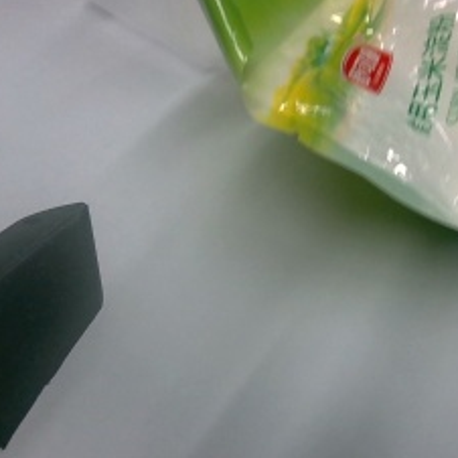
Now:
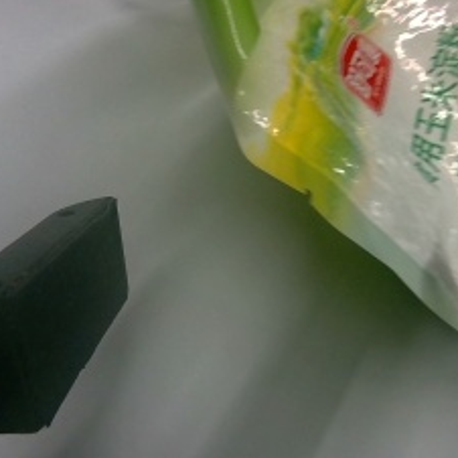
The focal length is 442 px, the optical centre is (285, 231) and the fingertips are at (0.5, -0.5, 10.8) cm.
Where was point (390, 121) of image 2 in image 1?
[387, 97]
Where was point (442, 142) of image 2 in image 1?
[436, 103]
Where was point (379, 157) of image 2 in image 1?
[375, 121]
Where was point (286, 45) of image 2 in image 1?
[295, 60]
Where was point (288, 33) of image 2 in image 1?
[298, 53]
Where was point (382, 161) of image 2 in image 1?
[377, 123]
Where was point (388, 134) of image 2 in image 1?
[385, 106]
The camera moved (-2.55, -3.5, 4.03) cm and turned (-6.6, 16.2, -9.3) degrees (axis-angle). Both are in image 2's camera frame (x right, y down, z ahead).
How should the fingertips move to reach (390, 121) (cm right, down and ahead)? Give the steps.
Same point in image 1: (387, 97)
Lens distortion: small
Without the rotation = (387, 97) rotated by (6.6, -16.2, 9.3) degrees = (287, 53)
Shift in x = 287 - 390 = -103 px
Pixels from centre = 287 - 285 = 2 px
Depth = (focal length × move right - pixels from centre × move ahead) / shift = (442 × (-2.55) - 2 × 4.03) / (-103) = (-1127.1 - 8.06) / (-103) = -1135.16 / (-103) = 11.0 cm
Right of the camera = (x - centre x) × depth / focal length = (390 - 285) × 11.0 / 442 = 2.6 cm
Down from the camera = (y - centre y) × depth / focal length = (121 - 231) × 11.0 / 442 = -2.7 cm
From the fingertips = (right, down, depth) - fingertips = (2.6, -2.7, 11.0) - (0.5, -0.5, 10.8) = (2.1, -2.2, 0.2) cm
Would closing now pinch that exact spot? no
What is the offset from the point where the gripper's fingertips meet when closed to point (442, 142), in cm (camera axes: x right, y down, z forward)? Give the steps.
Same point in image 1: (436, 103)
Lens distortion: small
Without the rotation = (436, 103) rotated by (6.6, -16.2, 9.3) degrees = (331, 71)
Shift in x = 331 - 442 = -111 px
Pixels from centre = 331 - 285 = 46 px
Depth = (focal length × move right - pixels from centre × move ahead) / shift = (442 × (-2.55) - 46 × 4.03) / (-111) = (-1127.1 - 185.38) / (-111) = -1312.48 / (-111) = 11.8 cm
Right of the camera = (x - centre x) × depth / focal length = (442 - 285) × 11.8 / 442 = 4.2 cm
Down from the camera = (y - centre y) × depth / focal length = (142 - 231) × 11.8 / 442 = -2.4 cm
From the fingertips = (right, down, depth) - fingertips = (4.2, -2.4, 11.8) - (0.5, -0.5, 10.8) = (3.7, -1.9, 1.0) cm
Would closing now pinch that exact spot? no
